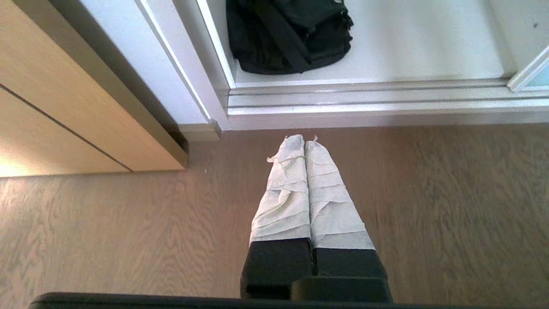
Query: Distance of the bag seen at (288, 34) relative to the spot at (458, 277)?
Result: Approximately 703 millimeters.
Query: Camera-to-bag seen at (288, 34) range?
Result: Approximately 698 millimeters.
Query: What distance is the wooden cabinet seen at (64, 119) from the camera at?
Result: Approximately 525 millimeters.
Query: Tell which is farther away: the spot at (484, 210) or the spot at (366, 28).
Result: The spot at (366, 28).
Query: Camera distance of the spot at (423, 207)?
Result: Approximately 698 millimeters.
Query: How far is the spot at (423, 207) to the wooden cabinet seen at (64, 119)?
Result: Approximately 819 millimeters.
